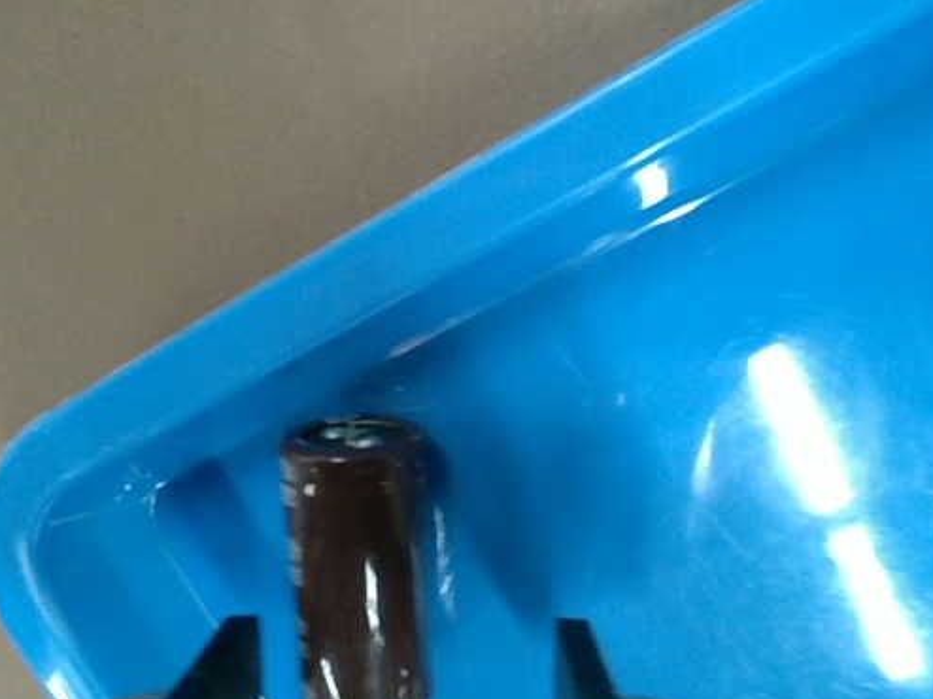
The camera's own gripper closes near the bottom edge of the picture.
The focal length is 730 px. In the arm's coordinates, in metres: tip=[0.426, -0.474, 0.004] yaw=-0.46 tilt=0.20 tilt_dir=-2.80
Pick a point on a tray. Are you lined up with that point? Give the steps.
Tray: pixel (748, 165)
Where the gripper would land: (405, 675)
Gap right in the picture: about 0.068 m
Gap up in the picture: about 0.108 m
Picture right, in the arm's axes = (cos(yaw), sin(yaw)) = (cos(-0.46), sin(-0.46)) = (0.896, -0.444)
Picture up, in the arm's axes = (-sin(yaw), cos(yaw)) = (0.444, 0.896)
Move = gap right * picture right + gap up * picture up = 0.068 * (0.896, -0.444) + 0.108 * (0.444, 0.896) = (0.109, 0.067) m
Goal = tip + move = (0.426, -0.474) + (0.109, 0.067) = (0.535, -0.407) m
Distance to move = sqrt(0.109^2 + 0.067^2) = 0.128 m
Lined up (within 0.02 m)? 0.128 >= 0.02, so no
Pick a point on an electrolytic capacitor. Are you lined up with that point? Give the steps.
Electrolytic capacitor: pixel (357, 573)
Where the gripper would land: (405, 675)
Gap right in the picture: about -0.004 m
Gap up in the picture: about 0.035 m
Picture right, in the arm's axes = (cos(yaw), sin(yaw)) = (cos(-0.46), sin(-0.46)) = (0.896, -0.444)
Picture up, in the arm's axes = (-sin(yaw), cos(yaw)) = (0.444, 0.896)
Move = gap right * picture right + gap up * picture up = -0.004 * (0.896, -0.444) + 0.035 * (0.444, 0.896) = (0.012, 0.033) m
Goal = tip + move = (0.426, -0.474) + (0.012, 0.033) = (0.438, -0.441) m
Distance to move = sqrt(0.012^2 + 0.033^2) = 0.035 m
Lined up (within 0.02 m)? 0.035 >= 0.02, so no
